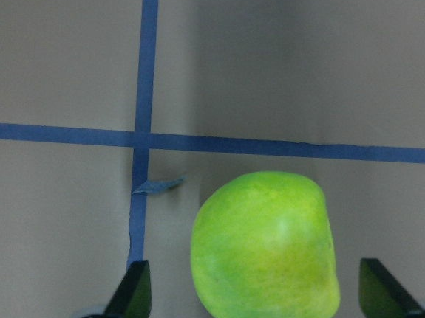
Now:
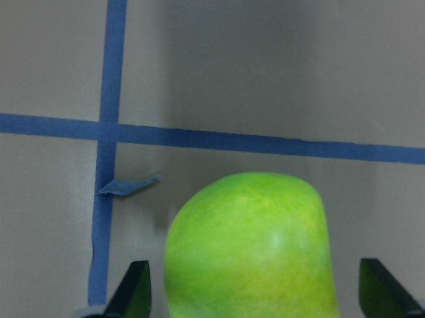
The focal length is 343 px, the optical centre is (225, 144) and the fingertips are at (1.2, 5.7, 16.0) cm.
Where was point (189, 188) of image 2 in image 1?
[211, 186]
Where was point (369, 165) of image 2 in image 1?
[370, 165]
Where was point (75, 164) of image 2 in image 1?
[115, 168]
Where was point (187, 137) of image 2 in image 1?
[209, 143]
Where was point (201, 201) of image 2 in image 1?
[220, 195]
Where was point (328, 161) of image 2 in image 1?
[333, 162]
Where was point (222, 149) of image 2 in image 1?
[239, 153]
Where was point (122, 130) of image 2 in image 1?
[154, 138]
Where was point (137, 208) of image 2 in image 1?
[168, 204]
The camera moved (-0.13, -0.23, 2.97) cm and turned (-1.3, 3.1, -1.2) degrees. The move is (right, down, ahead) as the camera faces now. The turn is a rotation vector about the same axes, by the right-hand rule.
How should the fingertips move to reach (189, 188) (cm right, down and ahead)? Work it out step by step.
Same point in image 1: (211, 186)
Lens distortion: small
With the camera's turn undone = (211, 186) rotated by (1.3, -3.1, 1.2) degrees = (192, 178)
Shift in y = 178 - 188 = -10 px
Pixels from centre = 178 - 144 = 34 px
Depth = (focal length * move down - pixels from centre * move ahead) / shift = (343 * (-0.23) - 34 * 2.97) / (-10) = (-78.89 - 100.98) / (-10) = -179.87 / (-10) = 18.0 cm
Right of the camera = (x - centre x) * depth / focal length = (189 - 225) * 18.0 / 343 = -1.9 cm
Down from the camera = (y - centre y) * depth / focal length = (188 - 144) * 18.0 / 343 = 2.3 cm
Offset = (right, down, depth) - fingertips = (-1.9, 2.3, 18.0) - (1.2, 5.7, 16.0) = (-3.1, -3.4, 2.0) cm
Between the fingers? no
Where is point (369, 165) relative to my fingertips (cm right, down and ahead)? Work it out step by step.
Same point in image 1: (370, 165)
Lens distortion: small
With the camera's turn undone = (370, 165) rotated by (1.3, -3.1, 1.2) degrees = (348, 160)
Shift in x = 348 - 369 = -21 px
Pixels from centre = 348 - 225 = 123 px
Depth = (focal length * move right - pixels from centre * move ahead) / shift = (343 * (-0.13) - 123 * 2.97) / (-21) = (-44.59 - 365.31) / (-21) = -409.9 / (-21) = 19.5 cm
Right of the camera = (x - centre x) * depth / focal length = (369 - 225) * 19.5 / 343 = 8.2 cm
Down from the camera = (y - centre y) * depth / focal length = (165 - 144) * 19.5 / 343 = 1.2 cm
Offset = (right, down, depth) - fingertips = (8.2, 1.2, 19.5) - (1.2, 5.7, 16.0) = (7.0, -4.5, 3.5) cm
Between the fingers? no
